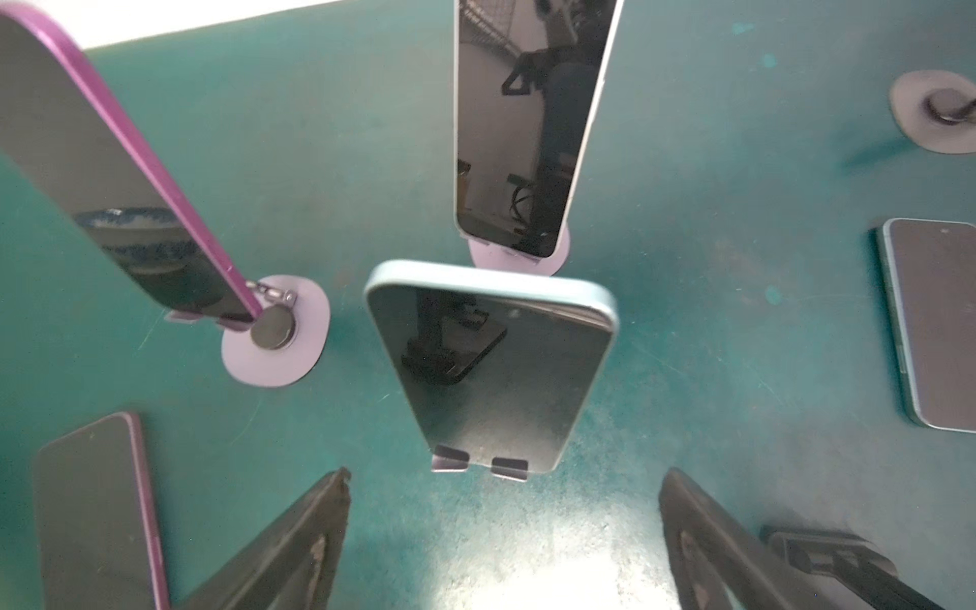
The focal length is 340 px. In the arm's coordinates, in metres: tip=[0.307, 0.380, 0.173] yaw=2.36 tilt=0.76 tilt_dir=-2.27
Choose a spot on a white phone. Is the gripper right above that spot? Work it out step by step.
White phone: at (496, 341)
Where the gripper would land: (514, 453)
Error right in the picture ≈ -0.002 m
Error up in the picture ≈ 0.039 m
Picture right, in the arm's axes = (cos(yaw), sin(yaw)) = (cos(2.36), sin(2.36)) = (-0.710, 0.704)
Picture up, in the arm's axes = (-sin(yaw), cos(yaw)) = (-0.704, -0.710)
Move = error right × picture right + error up × picture up = -0.002 × (-0.710, 0.704) + 0.039 × (-0.704, -0.710) = (-0.026, -0.029) m
Target = tip + move = (0.307, 0.380) + (-0.026, -0.029) = (0.281, 0.351) m
Distance to move = √((-0.026)² + (-0.029)²) = 0.039 m
Lined up (within 0.02 m)? 0.039 ≥ 0.02, so no
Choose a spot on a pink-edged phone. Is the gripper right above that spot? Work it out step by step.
Pink-edged phone: at (93, 490)
Where the gripper would land: (514, 453)
Error right in the picture ≈ -0.306 m
Error up in the picture ≈ -0.036 m
Picture right, in the arm's axes = (cos(yaw), sin(yaw)) = (cos(2.36), sin(2.36)) = (-0.710, 0.704)
Picture up, in the arm's axes = (-sin(yaw), cos(yaw)) = (-0.704, -0.710)
Move = error right × picture right + error up × picture up = -0.306 × (-0.710, 0.704) + (-0.036) × (-0.704, -0.710) = (0.243, -0.190) m
Target = tip + move = (0.307, 0.380) + (0.243, -0.190) = (0.550, 0.190) m
Distance to move = √(0.243² + (-0.190)²) = 0.308 m
Lined up (within 0.02 m)? 0.308 ≥ 0.02, so no
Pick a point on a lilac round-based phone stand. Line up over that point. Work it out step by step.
Lilac round-based phone stand: at (259, 367)
Where the gripper would land: (514, 453)
Error right in the picture ≈ -0.203 m
Error up in the picture ≈ 0.046 m
Picture right, in the arm's axes = (cos(yaw), sin(yaw)) = (cos(2.36), sin(2.36)) = (-0.710, 0.704)
Picture up, in the arm's axes = (-sin(yaw), cos(yaw)) = (-0.704, -0.710)
Move = error right × picture right + error up × picture up = -0.203 × (-0.710, 0.704) + 0.046 × (-0.704, -0.710) = (0.112, -0.176) m
Target = tip + move = (0.307, 0.380) + (0.112, -0.176) = (0.419, 0.204) m
Distance to move = √(0.112² + (-0.176)²) = 0.209 m
Lined up already (within 0.02 m)? 0.209 ≥ 0.02, so no
